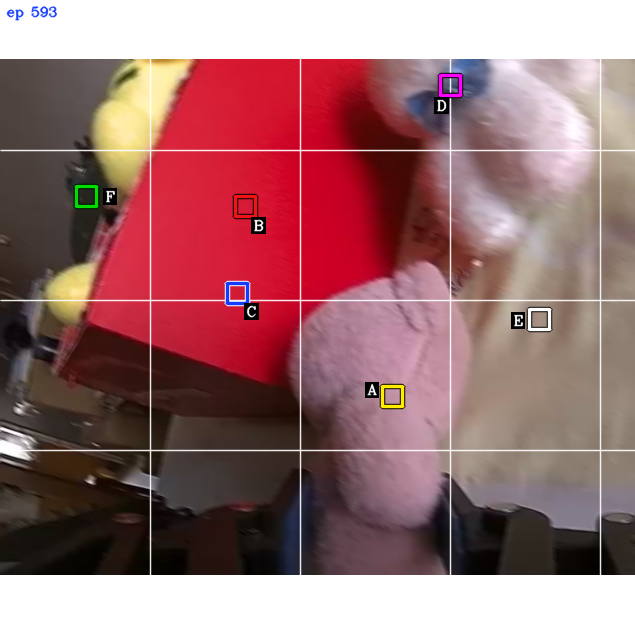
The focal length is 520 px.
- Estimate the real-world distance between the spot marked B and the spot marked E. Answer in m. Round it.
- 0.13 m
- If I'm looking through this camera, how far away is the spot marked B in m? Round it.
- 0.22 m
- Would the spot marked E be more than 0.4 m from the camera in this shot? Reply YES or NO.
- NO
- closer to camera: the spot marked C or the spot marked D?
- the spot marked D
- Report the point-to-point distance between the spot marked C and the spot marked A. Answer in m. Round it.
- 0.11 m
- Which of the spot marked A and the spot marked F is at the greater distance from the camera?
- the spot marked F
